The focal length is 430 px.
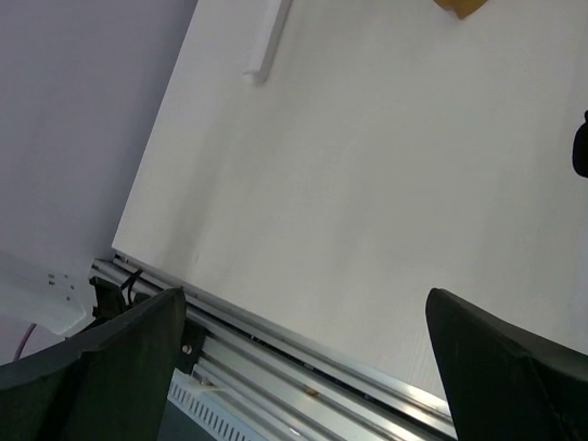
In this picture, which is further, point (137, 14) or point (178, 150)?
point (137, 14)

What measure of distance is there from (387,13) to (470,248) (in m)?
0.336

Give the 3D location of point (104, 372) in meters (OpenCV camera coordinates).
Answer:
(-0.040, 0.032, 0.090)

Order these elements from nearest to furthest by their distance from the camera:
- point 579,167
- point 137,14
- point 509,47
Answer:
1. point 579,167
2. point 509,47
3. point 137,14

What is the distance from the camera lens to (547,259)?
354 millimetres

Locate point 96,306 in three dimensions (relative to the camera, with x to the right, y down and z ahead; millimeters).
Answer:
(-262, 114, 566)

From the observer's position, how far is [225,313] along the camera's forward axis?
1.989 ft

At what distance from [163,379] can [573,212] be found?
0.362 m

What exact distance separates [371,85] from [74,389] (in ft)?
1.703

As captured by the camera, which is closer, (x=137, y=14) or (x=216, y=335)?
(x=216, y=335)

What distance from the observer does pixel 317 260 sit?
0.516 metres

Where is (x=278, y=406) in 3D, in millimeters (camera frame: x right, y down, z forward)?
(-19, 221, 494)

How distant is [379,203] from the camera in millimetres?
481

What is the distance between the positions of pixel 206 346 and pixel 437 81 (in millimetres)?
458

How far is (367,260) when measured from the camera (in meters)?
0.471

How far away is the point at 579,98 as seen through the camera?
374mm

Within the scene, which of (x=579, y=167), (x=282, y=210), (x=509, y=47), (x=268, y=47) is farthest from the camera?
(x=268, y=47)

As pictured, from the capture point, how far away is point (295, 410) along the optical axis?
1.582 ft

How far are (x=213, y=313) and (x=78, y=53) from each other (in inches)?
21.51

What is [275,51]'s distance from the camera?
2.239ft

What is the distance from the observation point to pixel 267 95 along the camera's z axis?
0.666m

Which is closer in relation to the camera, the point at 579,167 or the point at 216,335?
the point at 579,167

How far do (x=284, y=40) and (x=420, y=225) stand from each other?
0.401 metres
